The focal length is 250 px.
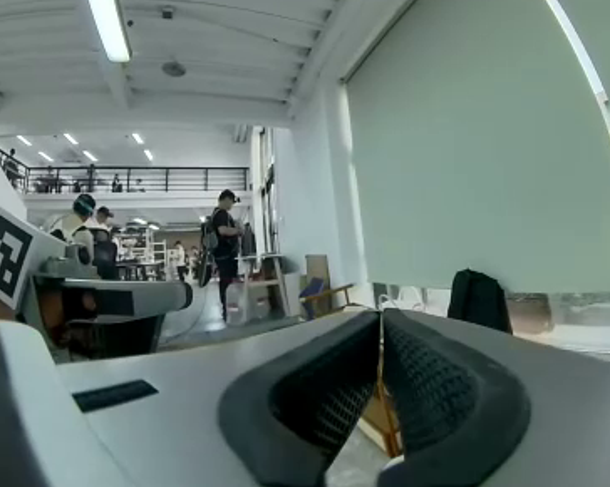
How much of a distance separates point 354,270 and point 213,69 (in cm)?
224.0

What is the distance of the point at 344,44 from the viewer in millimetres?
1565

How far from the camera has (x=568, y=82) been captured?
1.383 ft

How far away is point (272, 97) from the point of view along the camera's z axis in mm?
2684

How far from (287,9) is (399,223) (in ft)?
5.905

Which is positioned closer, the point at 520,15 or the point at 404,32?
the point at 520,15

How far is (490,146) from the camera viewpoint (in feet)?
2.630

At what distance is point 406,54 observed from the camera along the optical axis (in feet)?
3.808

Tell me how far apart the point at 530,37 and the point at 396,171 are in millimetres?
1036

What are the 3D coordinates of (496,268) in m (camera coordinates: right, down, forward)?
(0.794, 0.148, 0.890)

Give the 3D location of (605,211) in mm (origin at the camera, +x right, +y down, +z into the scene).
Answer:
(913, -40, 431)

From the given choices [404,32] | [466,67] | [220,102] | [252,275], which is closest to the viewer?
[466,67]

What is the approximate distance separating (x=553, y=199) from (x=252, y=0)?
7.288ft

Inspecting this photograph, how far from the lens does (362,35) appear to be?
1.421 m

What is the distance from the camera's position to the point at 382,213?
1643mm

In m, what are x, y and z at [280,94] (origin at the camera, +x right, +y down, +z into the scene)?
(-0.359, -1.640, 2.623)

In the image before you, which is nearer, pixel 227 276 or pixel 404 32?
pixel 404 32

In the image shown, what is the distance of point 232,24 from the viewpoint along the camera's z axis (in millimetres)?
1592

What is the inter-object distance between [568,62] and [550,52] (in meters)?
0.089

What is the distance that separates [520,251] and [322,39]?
2.059 metres

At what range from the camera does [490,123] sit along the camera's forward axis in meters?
0.773

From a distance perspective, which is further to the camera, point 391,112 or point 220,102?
point 220,102

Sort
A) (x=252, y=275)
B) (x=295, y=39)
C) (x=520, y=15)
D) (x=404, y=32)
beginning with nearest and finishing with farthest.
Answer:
(x=520, y=15) → (x=404, y=32) → (x=295, y=39) → (x=252, y=275)
